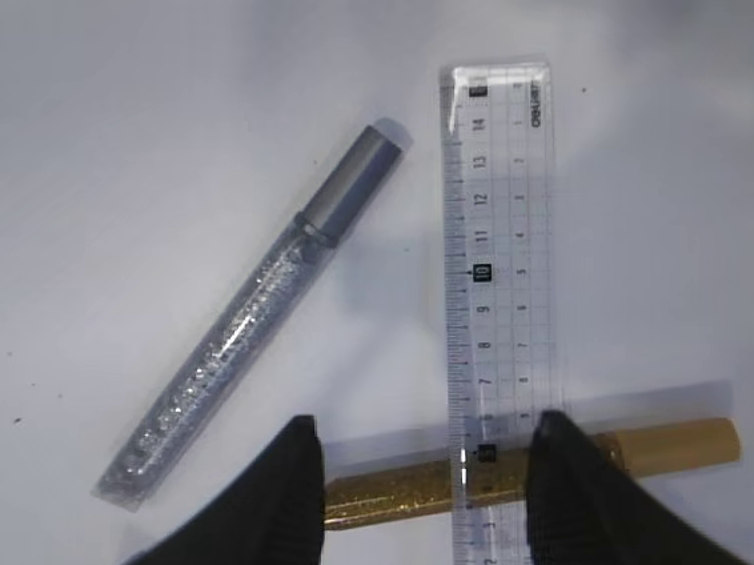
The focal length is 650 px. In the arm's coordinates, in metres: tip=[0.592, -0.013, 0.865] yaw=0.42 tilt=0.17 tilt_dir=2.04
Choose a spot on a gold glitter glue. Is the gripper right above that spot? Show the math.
Gold glitter glue: at (400, 495)
Spot straight below the gripper: (420, 321)
Gap right in the image ≈ -0.006 m
Gap up in the image ≈ -0.047 m
Image right, in the arm's axes = (cos(yaw), sin(yaw)) = (cos(0.42), sin(0.42)) = (0.913, 0.408)
Image up, in the arm's axes = (-sin(yaw), cos(yaw)) = (-0.408, 0.913)
Move = gap right * image right + gap up * image up = -0.006 * (0.913, 0.408) + (-0.047) * (-0.408, 0.913) = (0.014, -0.045) m
Goal = tip + move = (0.592, -0.013) + (0.014, -0.045) = (0.606, -0.058) m
Distance to move = sqrt(0.014^2 + (-0.045)^2) = 0.047 m
Lined up (within 0.02 m)? 0.047 >= 0.02, so no
